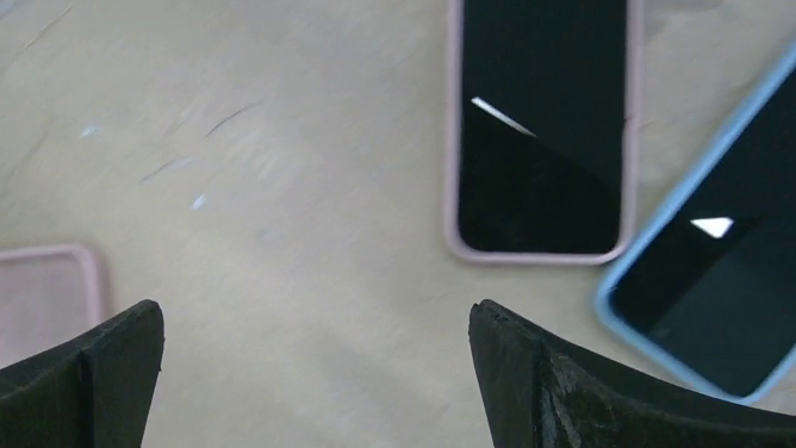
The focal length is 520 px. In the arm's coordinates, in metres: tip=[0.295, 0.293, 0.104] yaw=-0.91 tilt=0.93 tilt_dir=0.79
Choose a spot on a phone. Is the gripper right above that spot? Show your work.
Phone: at (545, 19)
Where the gripper would land: (355, 293)
Error right in the image ≈ 0.083 m
Error up in the image ≈ 0.115 m
Image right, in the arm's axes = (cos(yaw), sin(yaw)) = (cos(-0.91), sin(-0.91)) = (0.614, -0.790)
Image up, in the arm's axes = (-sin(yaw), cos(yaw)) = (0.790, 0.614)
Move = error right × image right + error up × image up = 0.083 × (0.614, -0.790) + 0.115 × (0.790, 0.614) = (0.142, 0.005) m
Target = tip + move = (0.295, 0.293) + (0.142, 0.005) = (0.437, 0.298) m
Distance to move = √(0.142² + 0.005²) = 0.142 m
Lined up (within 0.02 m)? 0.142 ≥ 0.02, so no
